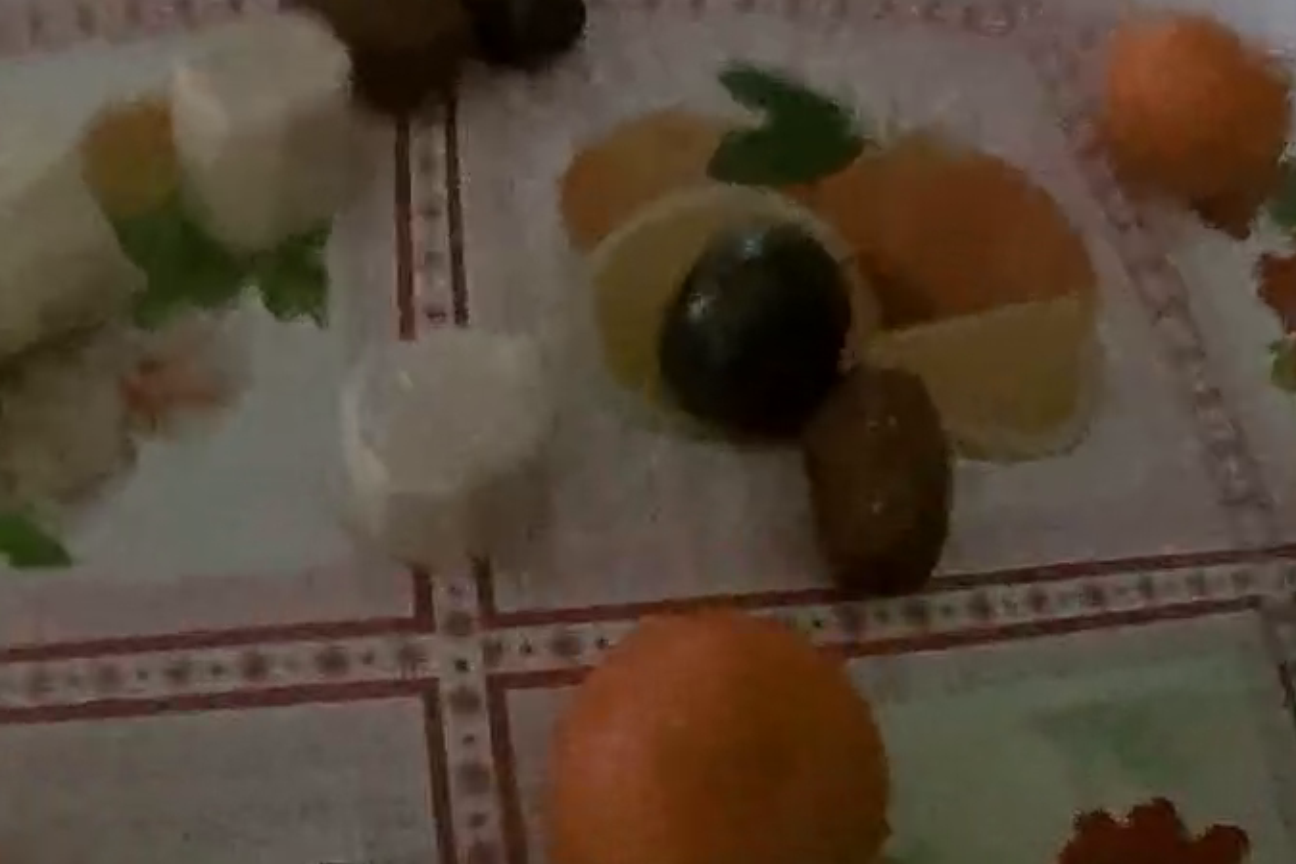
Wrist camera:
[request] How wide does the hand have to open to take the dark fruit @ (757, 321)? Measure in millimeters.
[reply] 23 mm
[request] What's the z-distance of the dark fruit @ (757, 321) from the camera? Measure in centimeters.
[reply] 14.5 cm
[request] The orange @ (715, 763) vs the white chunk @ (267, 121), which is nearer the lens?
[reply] The orange
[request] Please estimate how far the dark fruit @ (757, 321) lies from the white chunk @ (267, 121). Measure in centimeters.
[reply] 6.8 cm
